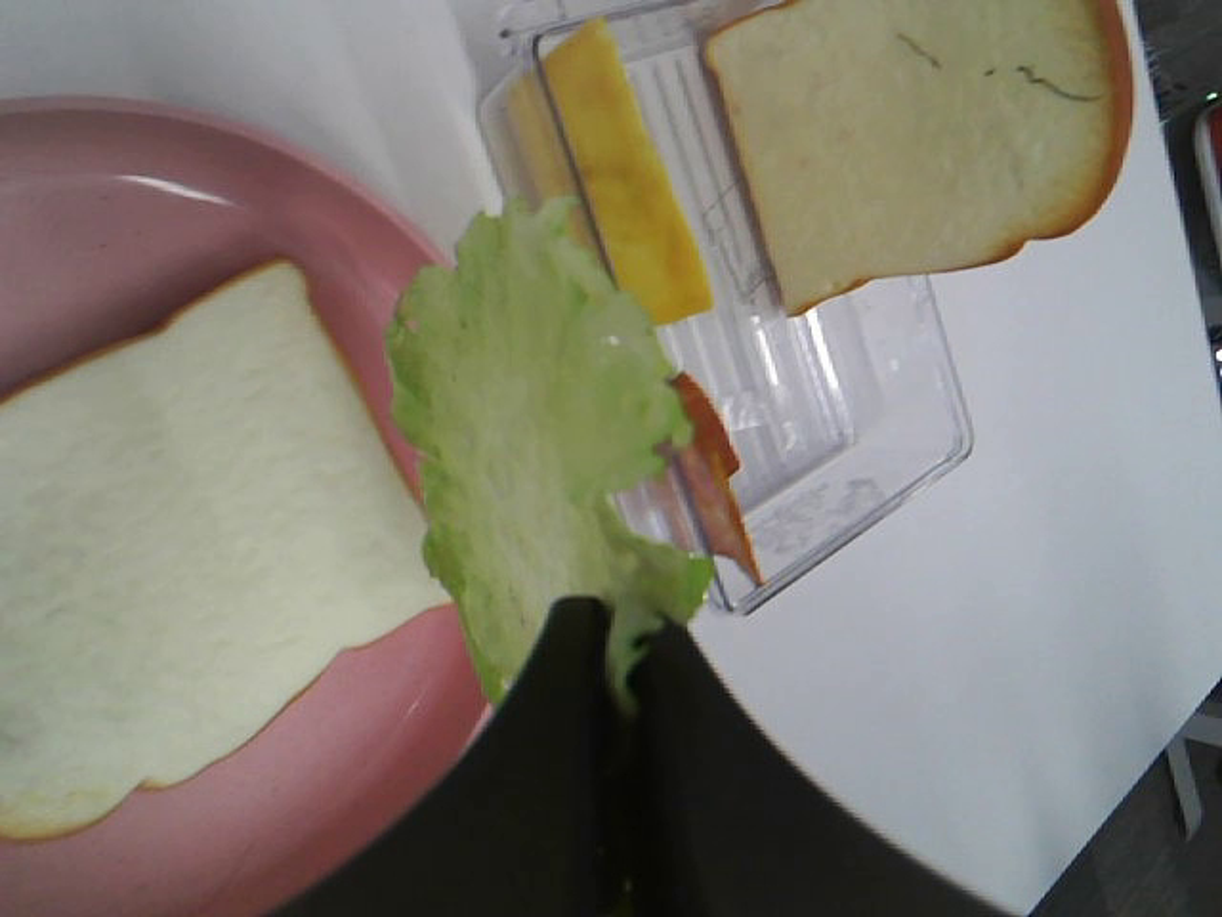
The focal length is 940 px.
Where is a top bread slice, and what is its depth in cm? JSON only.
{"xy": [919, 134], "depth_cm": 30.6}
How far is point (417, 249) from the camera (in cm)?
26.5
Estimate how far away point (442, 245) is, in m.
0.302
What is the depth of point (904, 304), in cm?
37.5
